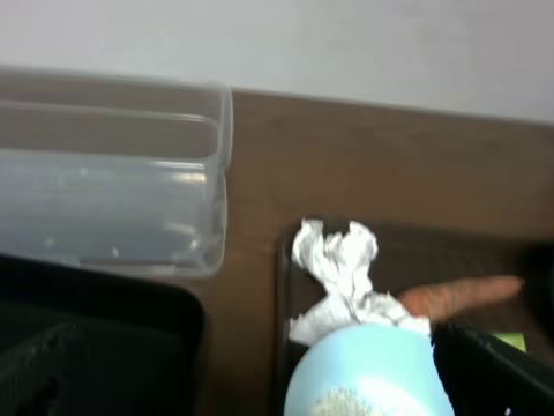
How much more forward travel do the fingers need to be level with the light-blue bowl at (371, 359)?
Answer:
Roughly 0.078m.
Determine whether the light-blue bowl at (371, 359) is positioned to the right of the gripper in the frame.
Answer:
Yes.
